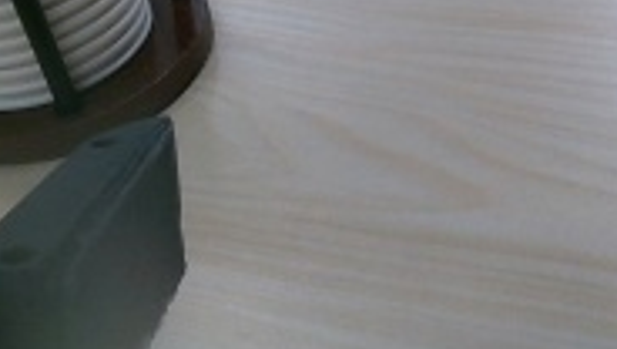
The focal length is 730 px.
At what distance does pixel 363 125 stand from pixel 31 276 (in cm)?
16.1

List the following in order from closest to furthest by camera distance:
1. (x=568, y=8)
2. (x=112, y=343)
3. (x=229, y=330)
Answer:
(x=112, y=343) < (x=229, y=330) < (x=568, y=8)

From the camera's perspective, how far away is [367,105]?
0.227 m

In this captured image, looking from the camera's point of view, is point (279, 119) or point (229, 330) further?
point (279, 119)

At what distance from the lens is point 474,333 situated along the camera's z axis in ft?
0.556

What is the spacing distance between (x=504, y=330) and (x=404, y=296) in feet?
0.083

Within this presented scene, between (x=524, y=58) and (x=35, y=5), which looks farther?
(x=524, y=58)

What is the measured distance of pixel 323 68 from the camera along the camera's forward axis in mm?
242

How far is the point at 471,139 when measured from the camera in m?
0.211

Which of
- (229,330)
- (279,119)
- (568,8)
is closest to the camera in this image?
(229,330)

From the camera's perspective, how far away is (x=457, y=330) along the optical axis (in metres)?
0.171

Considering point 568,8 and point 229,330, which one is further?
point 568,8

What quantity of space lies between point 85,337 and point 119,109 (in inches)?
6.29

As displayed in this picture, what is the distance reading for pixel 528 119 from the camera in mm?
214

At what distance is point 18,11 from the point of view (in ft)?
0.647

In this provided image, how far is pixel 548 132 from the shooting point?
0.688 feet

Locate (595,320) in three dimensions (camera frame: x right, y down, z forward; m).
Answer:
(0.067, 0.034, 0.167)

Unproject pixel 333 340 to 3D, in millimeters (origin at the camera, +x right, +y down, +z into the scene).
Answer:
(6, 38, 174)

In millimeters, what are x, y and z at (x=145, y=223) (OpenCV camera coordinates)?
(-19, 6, 89)

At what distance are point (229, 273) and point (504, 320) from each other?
0.069 m

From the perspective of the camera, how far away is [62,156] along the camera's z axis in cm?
22.5

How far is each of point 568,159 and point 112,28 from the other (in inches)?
5.55

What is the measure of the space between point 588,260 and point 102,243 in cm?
13.8
